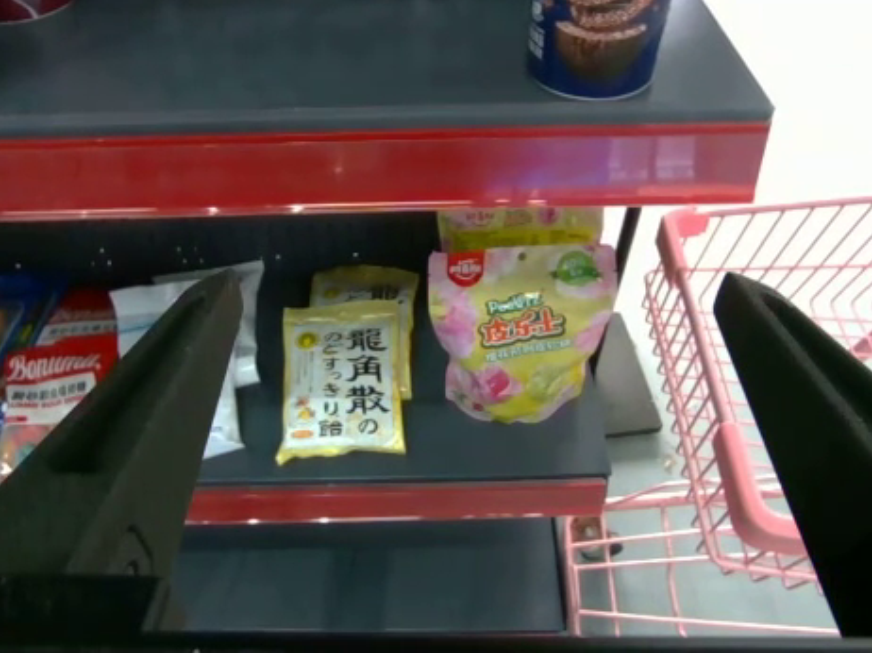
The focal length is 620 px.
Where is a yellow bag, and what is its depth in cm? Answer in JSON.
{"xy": [340, 338], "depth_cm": 70.6}
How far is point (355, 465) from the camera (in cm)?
65.6
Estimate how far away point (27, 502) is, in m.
0.07
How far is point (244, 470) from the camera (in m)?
0.65
